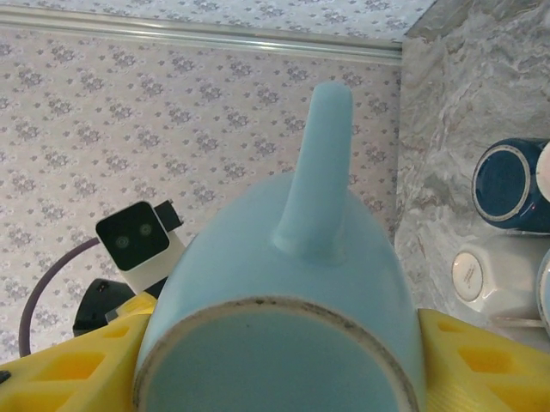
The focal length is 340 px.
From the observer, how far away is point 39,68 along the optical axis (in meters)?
0.724

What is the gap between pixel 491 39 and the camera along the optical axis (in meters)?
0.452

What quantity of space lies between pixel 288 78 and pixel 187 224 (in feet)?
1.318

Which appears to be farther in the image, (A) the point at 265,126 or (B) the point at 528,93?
(A) the point at 265,126

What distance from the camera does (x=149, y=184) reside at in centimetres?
74.1

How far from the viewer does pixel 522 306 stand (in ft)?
0.900

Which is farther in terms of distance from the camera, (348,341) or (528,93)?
(528,93)

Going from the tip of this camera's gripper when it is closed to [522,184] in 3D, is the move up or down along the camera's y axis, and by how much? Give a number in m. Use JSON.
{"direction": "up", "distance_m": 0.054}

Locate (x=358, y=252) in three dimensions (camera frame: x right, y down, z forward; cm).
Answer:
(2.0, 1.1, 8.0)

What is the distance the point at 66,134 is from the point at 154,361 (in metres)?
0.811

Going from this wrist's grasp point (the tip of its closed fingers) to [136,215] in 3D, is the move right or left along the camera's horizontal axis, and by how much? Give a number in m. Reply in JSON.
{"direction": "left", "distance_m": 0.102}

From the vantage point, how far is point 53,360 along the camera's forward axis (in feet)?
0.231

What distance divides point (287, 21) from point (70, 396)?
76.7 centimetres

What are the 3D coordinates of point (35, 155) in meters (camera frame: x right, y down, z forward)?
(-0.522, -0.110, 0.721)

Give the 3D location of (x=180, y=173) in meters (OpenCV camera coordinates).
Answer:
(-0.214, -0.073, 0.746)

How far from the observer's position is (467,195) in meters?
0.484

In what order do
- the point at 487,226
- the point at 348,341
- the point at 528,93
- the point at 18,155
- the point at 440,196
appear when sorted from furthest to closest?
the point at 18,155 > the point at 440,196 > the point at 487,226 > the point at 528,93 > the point at 348,341

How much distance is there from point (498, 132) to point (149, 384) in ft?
1.627

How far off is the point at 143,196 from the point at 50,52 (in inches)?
14.66

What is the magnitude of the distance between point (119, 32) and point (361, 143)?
589mm

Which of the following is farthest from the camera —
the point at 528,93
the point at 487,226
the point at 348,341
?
the point at 487,226

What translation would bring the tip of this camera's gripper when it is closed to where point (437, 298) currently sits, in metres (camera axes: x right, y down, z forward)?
(0.264, 0.116, 0.454)

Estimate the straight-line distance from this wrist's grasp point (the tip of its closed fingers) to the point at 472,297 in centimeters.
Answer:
27.2

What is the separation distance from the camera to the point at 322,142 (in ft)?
0.262

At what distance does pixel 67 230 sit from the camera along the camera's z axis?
0.725 metres

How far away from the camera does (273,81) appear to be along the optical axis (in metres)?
0.763

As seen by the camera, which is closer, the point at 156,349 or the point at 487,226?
the point at 156,349
